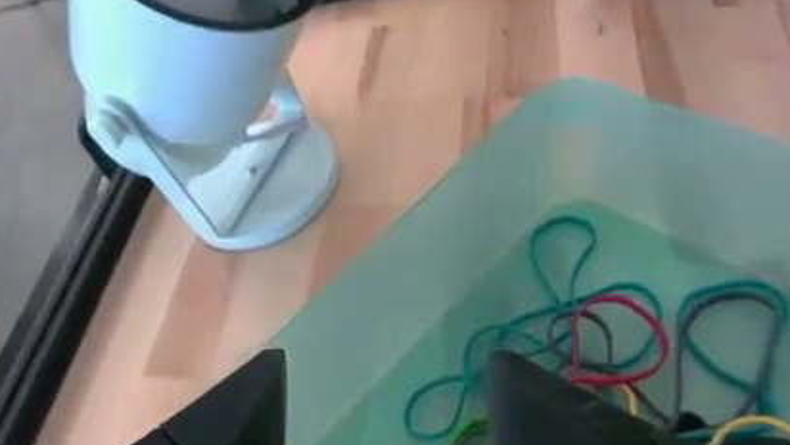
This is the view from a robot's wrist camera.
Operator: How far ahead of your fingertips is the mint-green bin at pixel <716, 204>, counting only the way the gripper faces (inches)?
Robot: approximately 6.0 inches
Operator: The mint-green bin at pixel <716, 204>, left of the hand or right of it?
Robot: right
